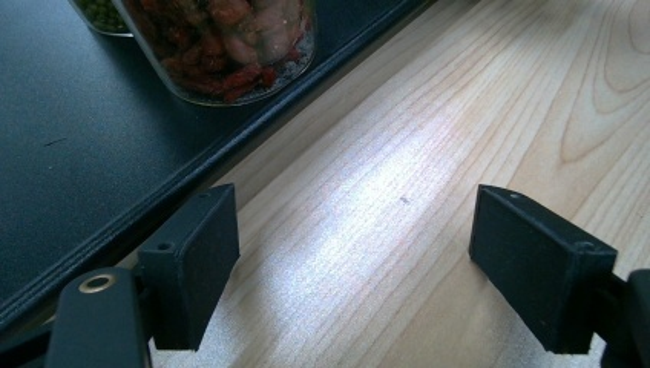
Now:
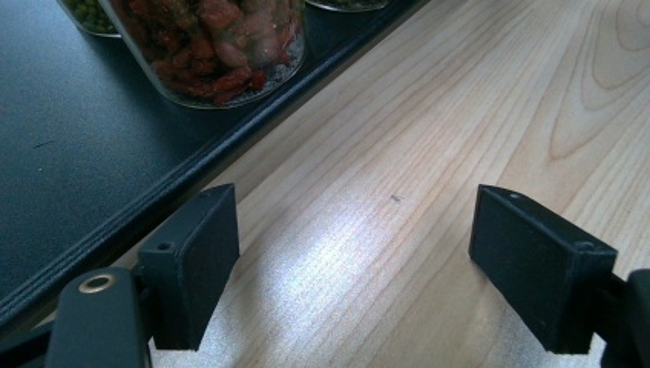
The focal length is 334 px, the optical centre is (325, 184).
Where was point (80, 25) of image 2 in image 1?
[91, 24]
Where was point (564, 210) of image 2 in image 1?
[575, 215]
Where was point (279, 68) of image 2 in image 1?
[289, 65]
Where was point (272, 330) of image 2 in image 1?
[280, 331]
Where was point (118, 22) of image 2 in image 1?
[129, 18]
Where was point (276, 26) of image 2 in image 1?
[287, 22]
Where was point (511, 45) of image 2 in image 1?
[521, 47]
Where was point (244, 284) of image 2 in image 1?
[252, 284]
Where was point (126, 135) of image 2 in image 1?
[135, 134]
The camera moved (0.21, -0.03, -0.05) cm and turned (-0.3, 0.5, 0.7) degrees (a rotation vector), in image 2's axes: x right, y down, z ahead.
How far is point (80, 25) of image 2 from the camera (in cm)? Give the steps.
Same point in image 1: (91, 24)
Lens distortion: small
Without the rotation = (91, 24) rotated by (0.3, -0.5, -0.7) degrees = (84, 24)
Parallax in x = 84 - 80 = 4 px, too small to triangulate
Depth ≈ 14.9 cm
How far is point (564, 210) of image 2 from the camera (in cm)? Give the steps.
Same point in image 1: (575, 215)
Lens distortion: small
Without the rotation = (575, 215) rotated by (0.3, -0.5, -0.7) degrees = (571, 210)
Parallax in x = 571 - 564 = 7 px, too small to triangulate
Depth ≈ 10.9 cm
